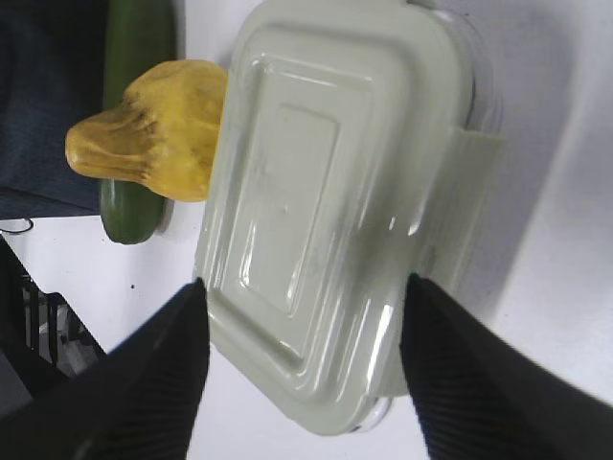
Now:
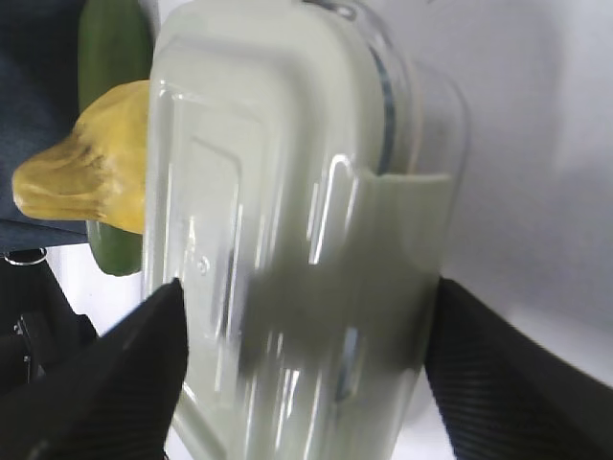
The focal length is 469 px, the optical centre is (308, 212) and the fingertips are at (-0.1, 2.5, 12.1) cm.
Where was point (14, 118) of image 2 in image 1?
[32, 86]
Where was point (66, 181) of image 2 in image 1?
[121, 142]
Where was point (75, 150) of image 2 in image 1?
[128, 116]
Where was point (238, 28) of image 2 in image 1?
[348, 18]
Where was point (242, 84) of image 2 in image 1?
[351, 60]
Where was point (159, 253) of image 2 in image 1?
[231, 203]
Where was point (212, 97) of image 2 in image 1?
[315, 69]
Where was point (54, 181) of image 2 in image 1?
[109, 141]
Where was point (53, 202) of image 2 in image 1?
[106, 160]
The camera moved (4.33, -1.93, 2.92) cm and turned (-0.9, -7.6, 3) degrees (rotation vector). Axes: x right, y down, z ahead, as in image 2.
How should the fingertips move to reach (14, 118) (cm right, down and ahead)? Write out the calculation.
Same point in image 1: (32, 86)
Lens distortion: small
With the camera's turn undone = (32, 86) rotated by (0.9, 7.6, -3) degrees = (103, 99)
Parallax in x = 103 - 14 = 89 px
Pixels from centre = 103 - 308 = -205 px
Depth = (focal length · move right - pixels from centre · move ahead) / parallax = (469 · 4.33 - (-205) · 2.92) / 89 = (2030.77 - (-598.6)) / 89 = 2629.37 / 89 = 29.5 cm
Right of the camera ≈ -18.3 cm
Down from the camera ≈ -5.9 cm
Offset = (right, down, depth) - fingertips = (-18.3, -5.9, 29.5) - (-0.1, 2.5, 12.1) = (-18.2, -8.4, 17.4) cm
If I closed now, would that point be between the fingertips? no
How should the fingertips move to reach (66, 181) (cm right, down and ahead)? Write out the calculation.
Same point in image 1: (121, 142)
Lens distortion: small
With the camera's turn undone = (121, 142) rotated by (0.9, 7.6, -3) degrees = (186, 146)
Parallax in x = 186 - 66 = 120 px
Pixels from centre = 186 - 308 = -122 px
Depth = (focal length · move right - pixels from centre · move ahead) / parallax = (469 · 4.33 - (-122) · 2.92) / 120 = (2030.77 - (-356.24)) / 120 = 2387.01 / 120 = 19.9 cm
Right of the camera = (x - centre x) · depth / focal length = (66 - 308) · 19.9 / 469 = -10.3 cm
Down from the camera = (y - centre y) · depth / focal length = (181 - 212) · 19.9 / 469 = -1.3 cm
Offset = (right, down, depth) - fingertips = (-10.3, -1.3, 19.9) - (-0.1, 2.5, 12.1) = (-10.2, -3.8, 7.8) cm
If I closed now, would that point be between the fingertips? no
